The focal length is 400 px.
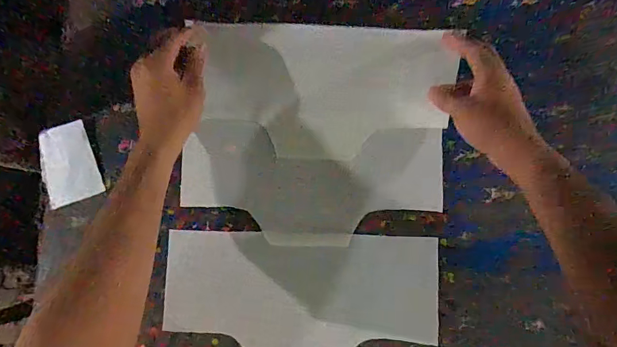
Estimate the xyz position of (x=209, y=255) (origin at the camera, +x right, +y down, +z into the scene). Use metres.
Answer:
(-0.123, 0.102, 0.503)

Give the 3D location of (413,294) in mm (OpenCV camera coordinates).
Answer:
(129, 147, 492)

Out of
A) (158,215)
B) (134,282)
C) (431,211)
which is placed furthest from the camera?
(431,211)

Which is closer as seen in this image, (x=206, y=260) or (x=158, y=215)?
(x=158, y=215)

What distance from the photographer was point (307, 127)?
1.701 feet

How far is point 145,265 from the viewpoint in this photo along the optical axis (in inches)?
16.56

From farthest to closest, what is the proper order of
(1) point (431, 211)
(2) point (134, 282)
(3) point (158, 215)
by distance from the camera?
(1) point (431, 211), (3) point (158, 215), (2) point (134, 282)

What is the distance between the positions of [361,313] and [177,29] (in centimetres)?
40.2

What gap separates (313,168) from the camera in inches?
20.42

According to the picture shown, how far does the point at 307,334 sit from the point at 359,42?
1.188 ft

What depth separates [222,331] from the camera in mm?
490

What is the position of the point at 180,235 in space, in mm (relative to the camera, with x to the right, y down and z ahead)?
(-159, 77, 501)

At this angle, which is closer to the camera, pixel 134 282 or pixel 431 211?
pixel 134 282

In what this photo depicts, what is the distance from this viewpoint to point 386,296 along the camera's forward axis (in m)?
0.495

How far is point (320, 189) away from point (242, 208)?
4.06 inches

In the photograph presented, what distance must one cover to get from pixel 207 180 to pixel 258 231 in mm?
91

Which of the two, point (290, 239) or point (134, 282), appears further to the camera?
point (290, 239)

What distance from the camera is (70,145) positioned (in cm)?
53.0

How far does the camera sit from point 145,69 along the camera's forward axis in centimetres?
45.1

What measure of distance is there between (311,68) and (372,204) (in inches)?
7.38

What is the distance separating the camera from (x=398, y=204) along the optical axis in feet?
1.641

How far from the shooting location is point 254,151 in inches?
20.32

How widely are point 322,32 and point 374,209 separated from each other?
22.8 centimetres
